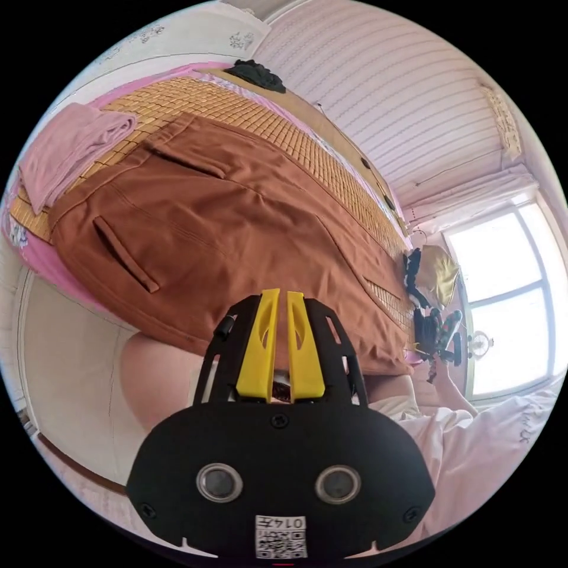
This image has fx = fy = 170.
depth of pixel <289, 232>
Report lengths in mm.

330 mm

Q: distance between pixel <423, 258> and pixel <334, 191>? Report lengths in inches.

25.9 in

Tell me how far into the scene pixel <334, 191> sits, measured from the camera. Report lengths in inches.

23.7 in

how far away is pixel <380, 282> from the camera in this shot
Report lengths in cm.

63.5 cm

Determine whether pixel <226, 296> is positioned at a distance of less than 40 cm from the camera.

Yes

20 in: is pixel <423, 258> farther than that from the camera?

Yes

